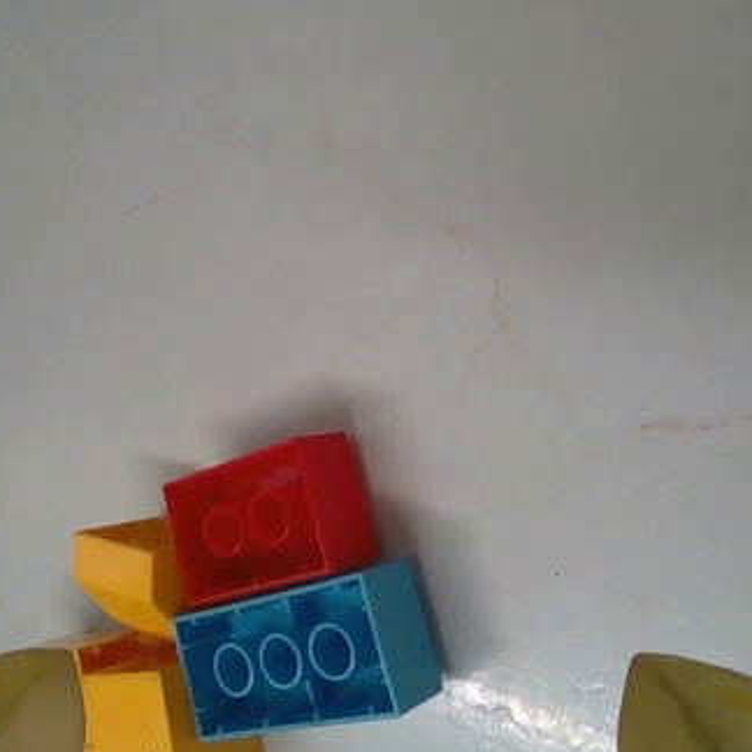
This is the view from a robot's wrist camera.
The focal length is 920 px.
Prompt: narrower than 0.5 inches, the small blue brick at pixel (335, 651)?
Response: No

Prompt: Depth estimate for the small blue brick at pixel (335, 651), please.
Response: The camera is separated from the small blue brick at pixel (335, 651) by 20.9 centimeters.

